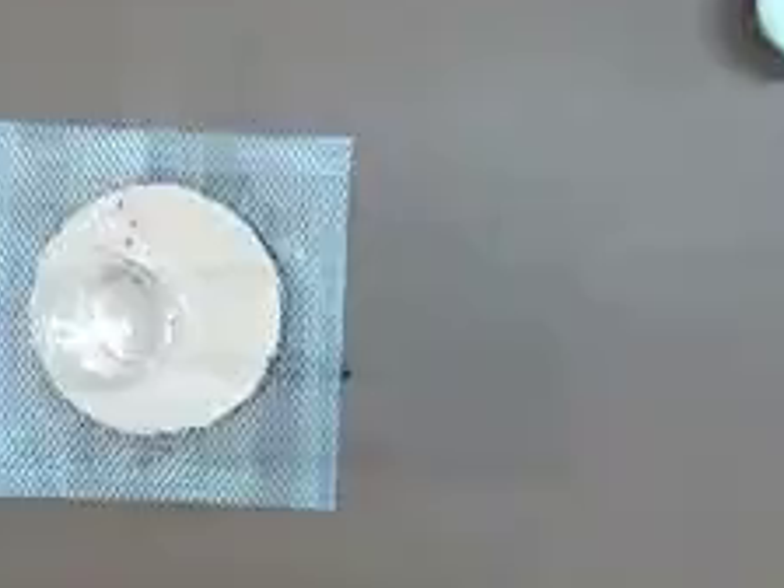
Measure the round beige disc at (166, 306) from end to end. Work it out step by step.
Physical size ≈ 8.2 cm
Opposite edges: (32, 326), (278, 291)
Size in pixels = sqrt((278 - 32)^2 + (326 - 291)^2) = 248 px
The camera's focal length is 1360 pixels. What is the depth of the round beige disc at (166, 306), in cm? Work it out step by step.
Distance from the camera = focal length * physical size / size in pixels = 1360 * 8.2 / 248 = 45.0 cm
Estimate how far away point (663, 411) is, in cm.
57.9
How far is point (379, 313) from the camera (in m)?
0.578
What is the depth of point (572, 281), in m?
0.575
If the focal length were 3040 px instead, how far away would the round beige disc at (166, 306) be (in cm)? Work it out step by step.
Distance from the camera = focal length * physical size / size in pixels = 3040 * 8.2 / 248 = 100.5 cm
